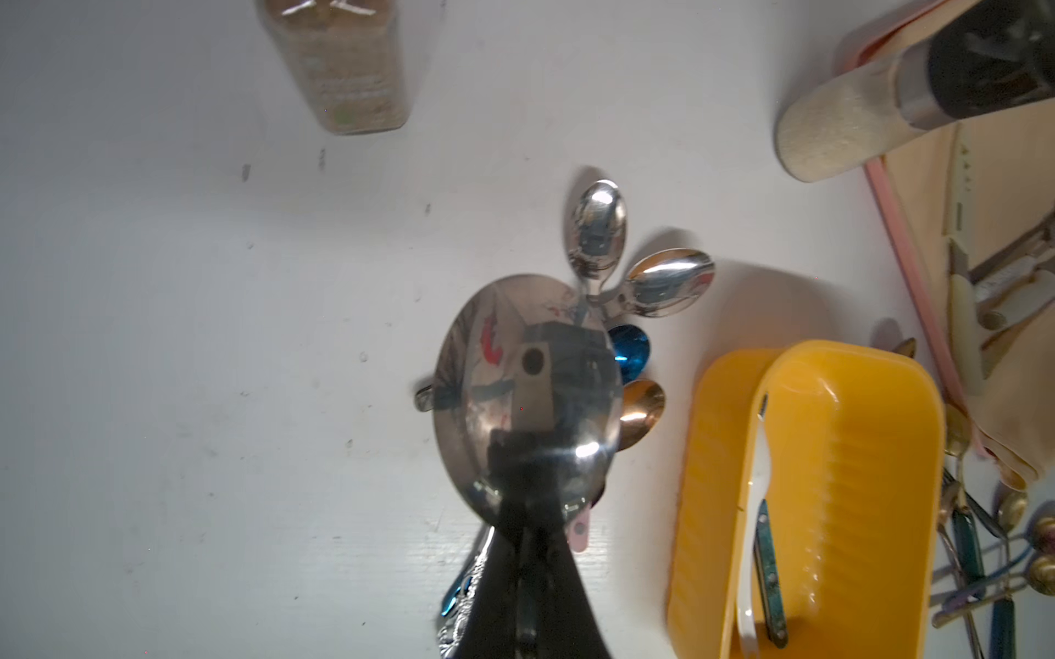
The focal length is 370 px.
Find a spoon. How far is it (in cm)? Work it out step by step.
Pixel: (599, 216)
Endpoints: (567, 235), (625, 241)
Apparent size = √((625 - 567)² + (241 - 235)²) = 58 px
Physical size ≈ 3.8 cm
Depth = focal length × physical size / apparent size = 370 × 3.8 / 58 = 24.2 cm
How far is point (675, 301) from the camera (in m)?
0.255
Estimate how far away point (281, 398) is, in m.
0.209
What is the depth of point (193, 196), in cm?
19.8
